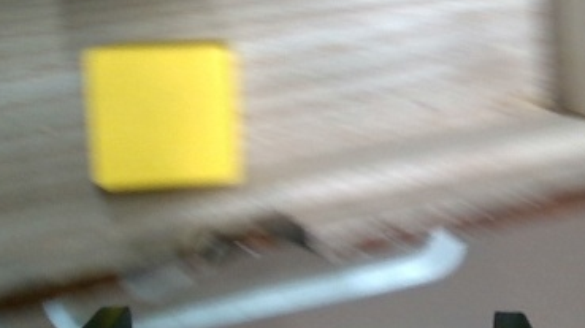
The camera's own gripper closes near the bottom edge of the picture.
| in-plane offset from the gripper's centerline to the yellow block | Left by 5.5 cm, then up by 5.6 cm. |
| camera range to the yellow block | 20.3 cm. |
